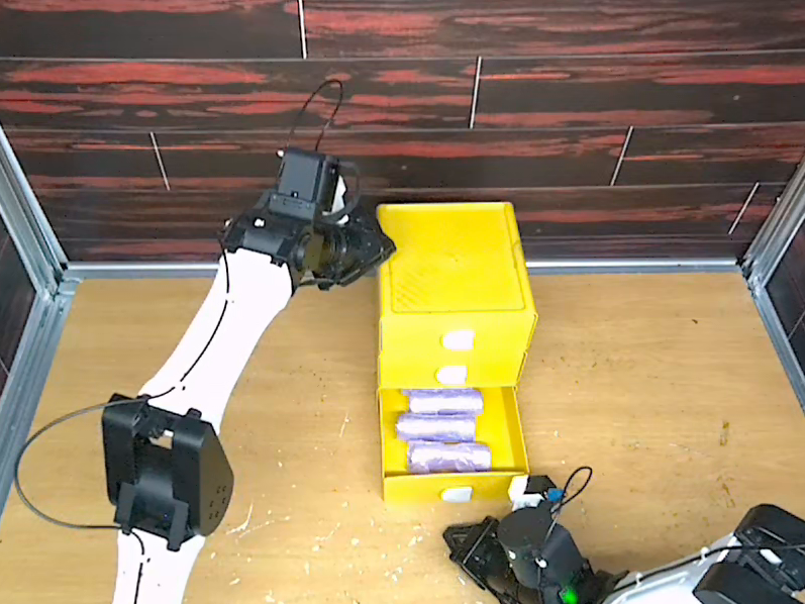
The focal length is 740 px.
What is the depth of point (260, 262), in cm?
68.9
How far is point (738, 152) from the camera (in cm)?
109.0
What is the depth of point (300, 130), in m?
1.046
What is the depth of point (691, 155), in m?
1.090
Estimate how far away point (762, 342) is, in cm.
114.0
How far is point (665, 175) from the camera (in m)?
1.116
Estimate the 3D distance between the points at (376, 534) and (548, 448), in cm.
27.4
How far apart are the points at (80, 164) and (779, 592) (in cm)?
103.8
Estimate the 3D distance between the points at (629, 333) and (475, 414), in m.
0.315
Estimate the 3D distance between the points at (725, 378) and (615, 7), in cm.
55.3
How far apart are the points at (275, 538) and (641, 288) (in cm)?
71.5
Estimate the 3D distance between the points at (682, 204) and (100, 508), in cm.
97.3
